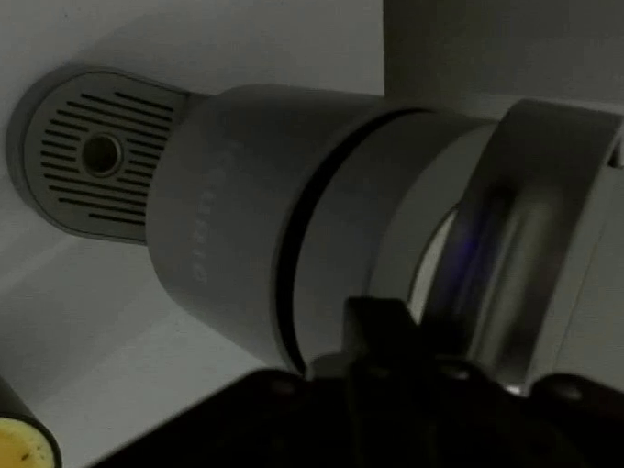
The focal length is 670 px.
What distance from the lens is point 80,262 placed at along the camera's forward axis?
46.0 centimetres

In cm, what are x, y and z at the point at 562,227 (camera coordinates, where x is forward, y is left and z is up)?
(16.6, -6.0, 0.1)

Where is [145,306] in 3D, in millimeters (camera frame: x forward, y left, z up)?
(502, 127, -56)

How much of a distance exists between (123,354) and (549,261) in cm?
39.8

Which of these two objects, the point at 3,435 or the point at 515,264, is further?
the point at 3,435

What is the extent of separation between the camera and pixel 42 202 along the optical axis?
1.373 ft

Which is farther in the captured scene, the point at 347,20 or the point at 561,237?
the point at 347,20

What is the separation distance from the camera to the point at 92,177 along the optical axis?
1.425 feet

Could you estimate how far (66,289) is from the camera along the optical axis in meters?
0.458

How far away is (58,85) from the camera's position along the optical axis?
41.1 cm

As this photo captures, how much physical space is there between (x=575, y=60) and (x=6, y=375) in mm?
586

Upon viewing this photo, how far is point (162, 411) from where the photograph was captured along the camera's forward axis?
0.536 metres

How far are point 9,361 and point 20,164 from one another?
5.43 inches

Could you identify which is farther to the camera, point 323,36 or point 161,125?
point 323,36

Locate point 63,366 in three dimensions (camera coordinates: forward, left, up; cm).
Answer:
(47.0, 17.9, -9.6)

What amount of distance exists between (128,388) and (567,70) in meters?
0.516

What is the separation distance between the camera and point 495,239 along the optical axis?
6.57 inches

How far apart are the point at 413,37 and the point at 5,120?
1.752ft

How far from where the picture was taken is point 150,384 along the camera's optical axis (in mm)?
521

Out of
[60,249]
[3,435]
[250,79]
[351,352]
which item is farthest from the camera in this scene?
[250,79]

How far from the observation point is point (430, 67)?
0.808 metres

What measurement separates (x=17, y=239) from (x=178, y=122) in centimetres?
13.3

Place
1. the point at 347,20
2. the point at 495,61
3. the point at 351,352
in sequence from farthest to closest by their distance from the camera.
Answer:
the point at 495,61
the point at 347,20
the point at 351,352
